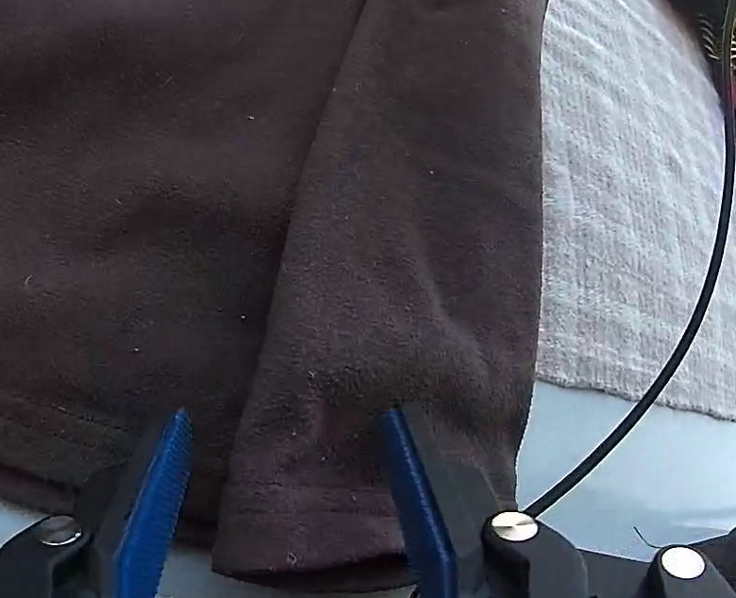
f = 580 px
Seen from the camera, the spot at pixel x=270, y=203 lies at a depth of 5.2 inches.
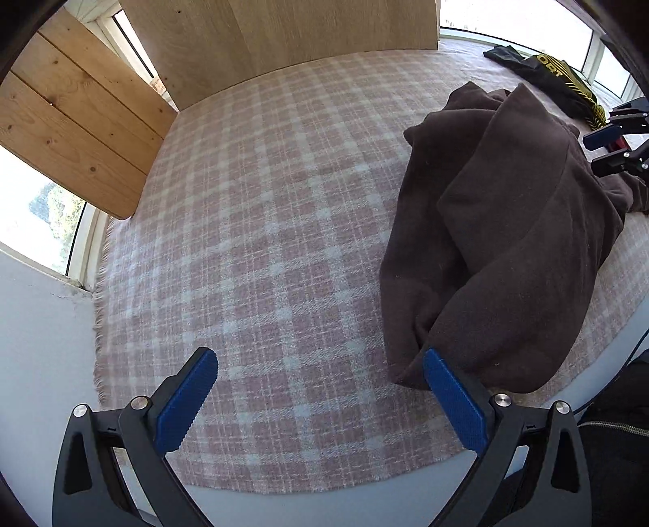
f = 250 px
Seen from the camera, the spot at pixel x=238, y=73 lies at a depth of 11.3 inches.
